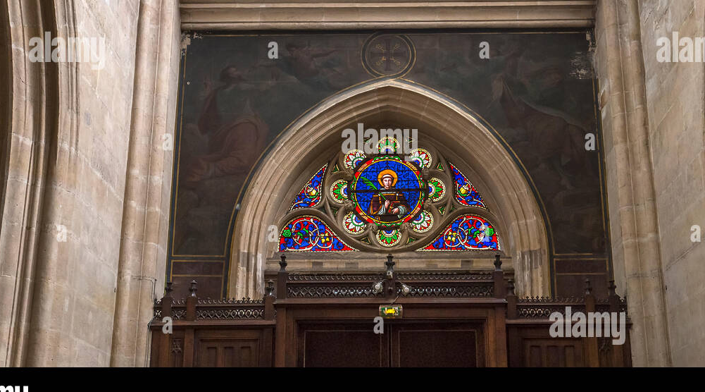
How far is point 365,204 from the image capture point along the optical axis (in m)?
12.3

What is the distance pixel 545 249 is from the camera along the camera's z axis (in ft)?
36.6

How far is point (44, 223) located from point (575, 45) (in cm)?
720

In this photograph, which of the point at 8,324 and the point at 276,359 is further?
the point at 276,359

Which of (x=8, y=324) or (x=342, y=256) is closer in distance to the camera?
(x=8, y=324)

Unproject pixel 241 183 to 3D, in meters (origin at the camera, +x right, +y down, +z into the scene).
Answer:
(-1.38, -0.16, 11.58)

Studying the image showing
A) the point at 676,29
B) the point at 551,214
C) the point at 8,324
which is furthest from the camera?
the point at 551,214

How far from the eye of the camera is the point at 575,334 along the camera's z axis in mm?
9906

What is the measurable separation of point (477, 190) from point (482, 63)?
1677mm

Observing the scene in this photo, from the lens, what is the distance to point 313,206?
1231cm

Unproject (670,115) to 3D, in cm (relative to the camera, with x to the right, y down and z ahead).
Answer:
(331, -83, 945)

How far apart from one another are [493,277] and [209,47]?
4.94 m

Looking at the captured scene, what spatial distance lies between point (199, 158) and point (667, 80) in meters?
5.69

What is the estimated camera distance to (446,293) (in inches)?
389

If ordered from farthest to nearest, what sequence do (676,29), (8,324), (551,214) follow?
(551,214) → (676,29) → (8,324)

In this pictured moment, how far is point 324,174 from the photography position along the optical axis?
12482mm

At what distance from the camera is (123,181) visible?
10266 millimetres

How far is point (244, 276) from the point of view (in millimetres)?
11208

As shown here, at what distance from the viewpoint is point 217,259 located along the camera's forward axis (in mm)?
11198

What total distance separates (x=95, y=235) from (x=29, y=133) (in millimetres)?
1466

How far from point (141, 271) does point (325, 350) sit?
2223 mm

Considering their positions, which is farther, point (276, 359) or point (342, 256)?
point (342, 256)

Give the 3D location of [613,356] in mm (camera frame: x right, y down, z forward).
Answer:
(2787, 1714, 9798)
